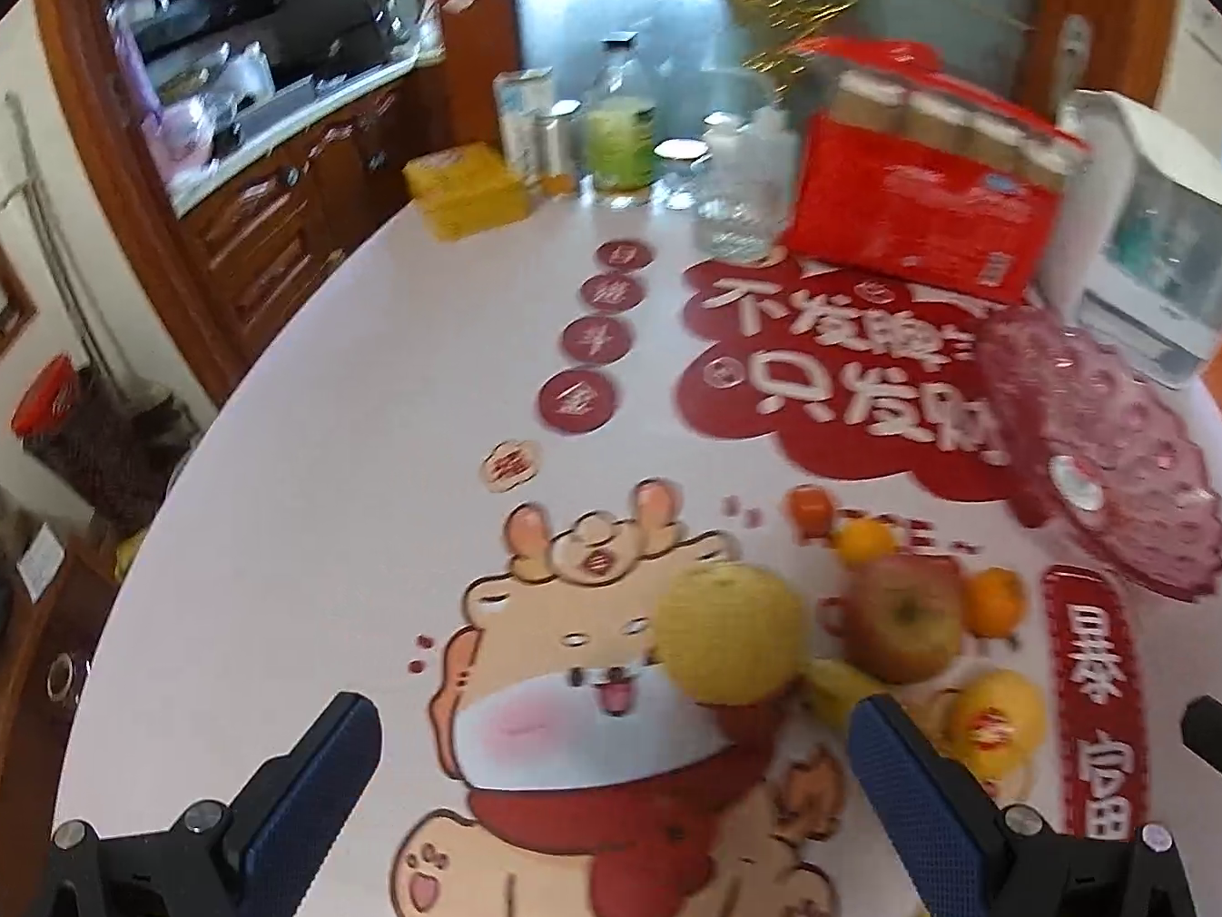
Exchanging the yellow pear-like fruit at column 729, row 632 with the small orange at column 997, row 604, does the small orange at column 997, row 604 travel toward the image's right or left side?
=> Left.
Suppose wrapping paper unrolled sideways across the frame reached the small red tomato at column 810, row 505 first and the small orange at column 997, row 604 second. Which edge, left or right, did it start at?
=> Left.
